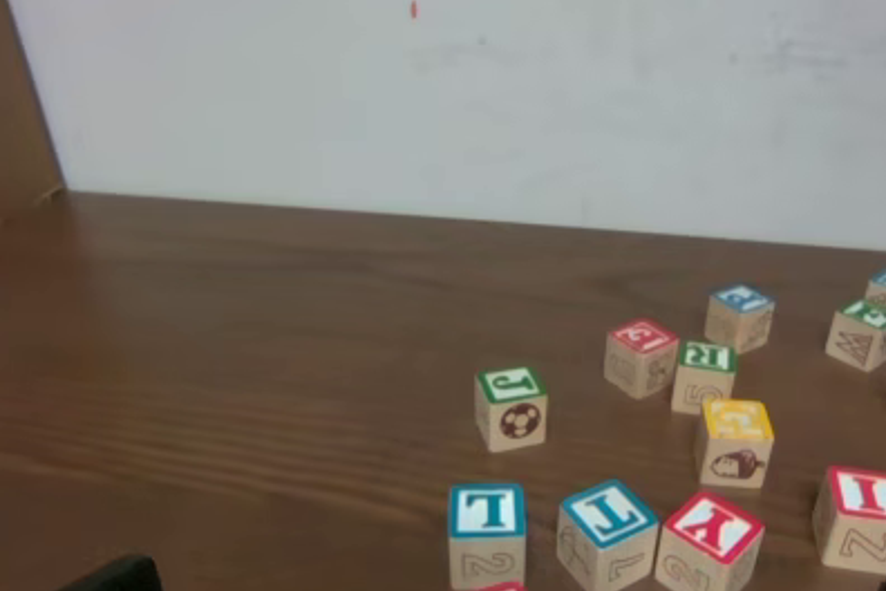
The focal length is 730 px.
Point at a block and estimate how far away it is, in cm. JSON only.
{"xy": [607, 533], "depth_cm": 28.4}
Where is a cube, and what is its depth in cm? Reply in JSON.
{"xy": [712, 533], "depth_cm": 28.4}
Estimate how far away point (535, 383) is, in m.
0.368
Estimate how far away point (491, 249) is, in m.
0.580
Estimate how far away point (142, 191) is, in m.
0.676
